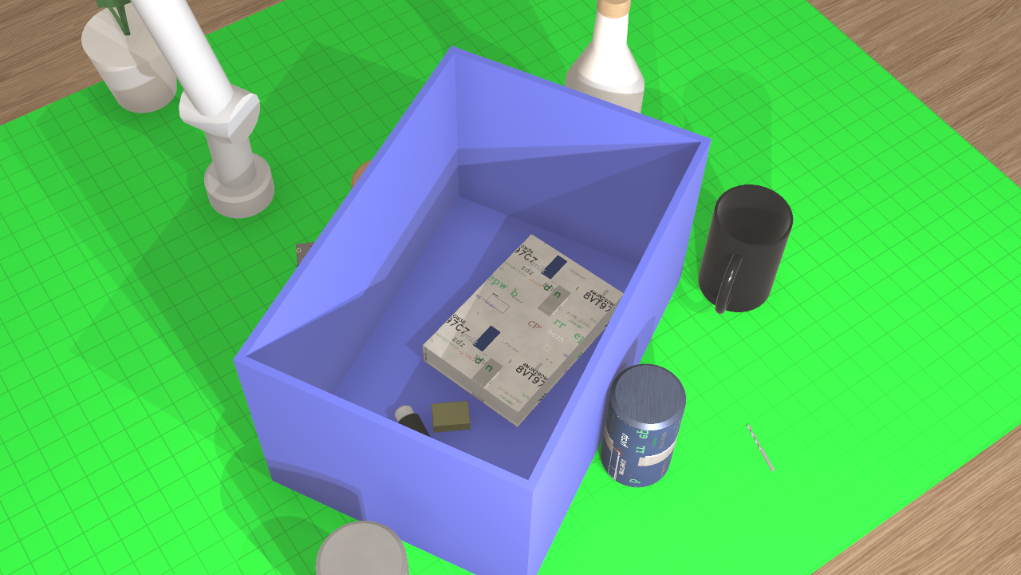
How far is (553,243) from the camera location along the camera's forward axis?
133.6cm

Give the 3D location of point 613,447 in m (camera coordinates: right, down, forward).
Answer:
(0.093, 0.143, 1.140)

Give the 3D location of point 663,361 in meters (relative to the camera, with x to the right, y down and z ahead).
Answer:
(0.152, 0.073, 1.261)

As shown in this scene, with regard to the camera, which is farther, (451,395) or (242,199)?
(242,199)

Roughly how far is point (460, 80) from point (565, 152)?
0.122 metres

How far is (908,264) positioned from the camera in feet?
4.366

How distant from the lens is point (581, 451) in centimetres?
110.4

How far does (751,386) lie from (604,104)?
31.7cm

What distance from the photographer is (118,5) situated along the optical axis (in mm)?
1290

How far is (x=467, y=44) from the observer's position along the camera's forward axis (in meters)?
1.499

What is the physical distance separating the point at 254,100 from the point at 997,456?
147.3 cm

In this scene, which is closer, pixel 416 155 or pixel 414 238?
pixel 416 155

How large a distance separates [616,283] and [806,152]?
28.5 cm

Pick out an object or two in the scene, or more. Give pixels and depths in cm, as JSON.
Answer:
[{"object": "block", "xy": [451, 416], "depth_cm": 120.4}]

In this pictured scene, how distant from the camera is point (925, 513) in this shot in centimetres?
208.4

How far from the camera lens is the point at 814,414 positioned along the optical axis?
4.036 ft

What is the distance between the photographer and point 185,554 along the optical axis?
1.141 m
